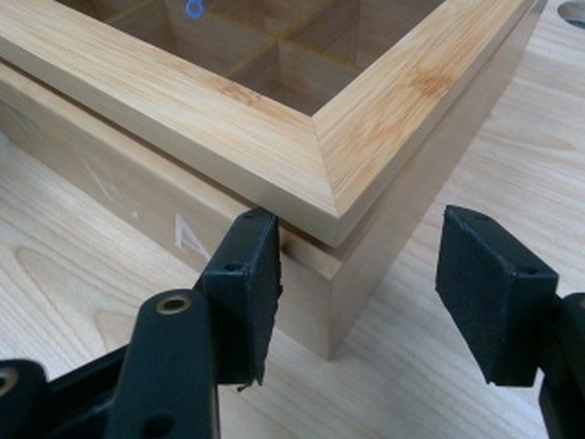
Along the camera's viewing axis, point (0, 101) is 19 cm out.
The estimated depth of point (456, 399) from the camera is 15 cm.
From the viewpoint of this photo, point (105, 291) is 19 cm away.
